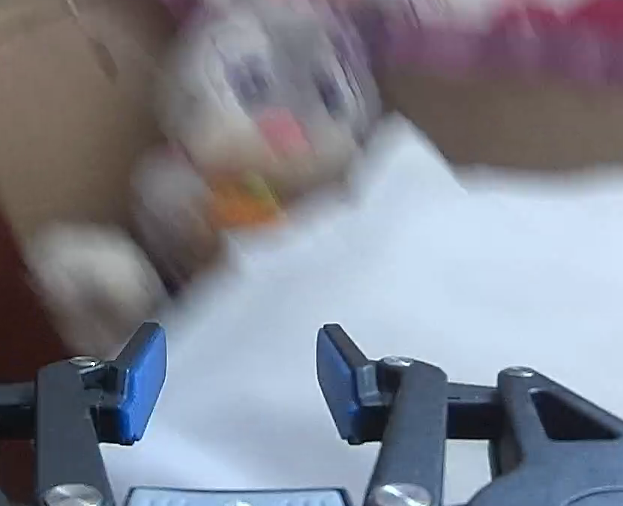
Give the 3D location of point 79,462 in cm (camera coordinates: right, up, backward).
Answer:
(-3.1, -3.0, -6.9)

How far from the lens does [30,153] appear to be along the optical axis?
42.9 centimetres

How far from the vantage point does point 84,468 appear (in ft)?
0.223

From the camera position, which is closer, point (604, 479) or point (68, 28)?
point (604, 479)

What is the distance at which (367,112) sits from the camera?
478mm

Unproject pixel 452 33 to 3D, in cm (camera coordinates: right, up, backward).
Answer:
(13.1, 19.3, -46.4)

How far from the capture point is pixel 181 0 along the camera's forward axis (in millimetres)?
488

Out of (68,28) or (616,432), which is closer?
(616,432)

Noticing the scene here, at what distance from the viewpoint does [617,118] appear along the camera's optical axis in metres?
0.454

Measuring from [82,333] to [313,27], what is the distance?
0.319 meters

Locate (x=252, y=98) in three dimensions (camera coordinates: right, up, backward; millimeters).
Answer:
(-47, 125, -442)

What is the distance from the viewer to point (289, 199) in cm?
45.8

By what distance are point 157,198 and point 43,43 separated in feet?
0.559

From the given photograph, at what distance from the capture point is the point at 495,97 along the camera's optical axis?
19.86 inches

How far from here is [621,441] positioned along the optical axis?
74 millimetres

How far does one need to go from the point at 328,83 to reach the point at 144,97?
0.185 m

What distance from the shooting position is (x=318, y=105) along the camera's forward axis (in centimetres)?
45.2

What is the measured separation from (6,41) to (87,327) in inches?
9.62

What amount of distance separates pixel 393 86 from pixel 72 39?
31.5cm
